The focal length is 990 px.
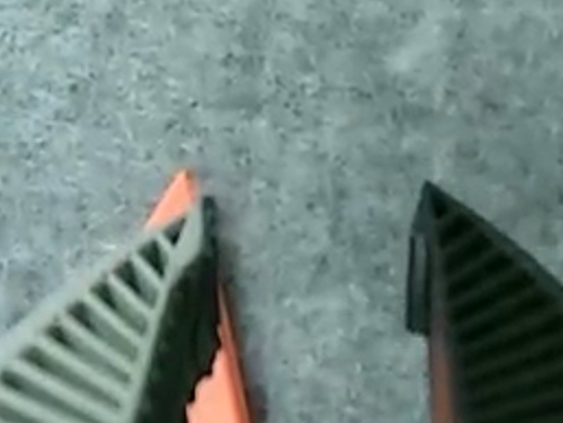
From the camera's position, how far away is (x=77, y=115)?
0.180 metres

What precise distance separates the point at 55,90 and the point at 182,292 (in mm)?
81

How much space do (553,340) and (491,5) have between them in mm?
84

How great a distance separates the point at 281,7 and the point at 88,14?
0.118 ft

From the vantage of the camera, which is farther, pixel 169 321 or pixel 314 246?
pixel 314 246

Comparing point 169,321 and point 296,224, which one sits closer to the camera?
point 169,321

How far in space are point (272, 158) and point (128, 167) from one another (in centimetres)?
2.6

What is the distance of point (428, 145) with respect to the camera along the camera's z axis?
170 millimetres

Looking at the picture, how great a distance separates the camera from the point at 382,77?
0.171 metres

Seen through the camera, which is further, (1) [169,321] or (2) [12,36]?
(2) [12,36]

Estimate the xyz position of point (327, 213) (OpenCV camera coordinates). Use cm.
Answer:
(0.8, 0.0, 17.2)

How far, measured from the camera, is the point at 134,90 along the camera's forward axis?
0.178 m

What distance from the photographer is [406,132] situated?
17.0 cm

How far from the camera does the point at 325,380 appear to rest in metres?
0.170

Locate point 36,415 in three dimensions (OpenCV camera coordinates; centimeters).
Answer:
(-2.2, 1.8, 9.4)

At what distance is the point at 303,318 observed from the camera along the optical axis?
17.2cm

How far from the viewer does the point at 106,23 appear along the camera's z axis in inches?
7.09

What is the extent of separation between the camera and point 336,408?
0.557 feet

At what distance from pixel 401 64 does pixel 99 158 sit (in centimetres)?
5.7

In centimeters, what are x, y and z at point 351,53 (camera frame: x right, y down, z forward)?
(1.2, -2.8, 17.2)
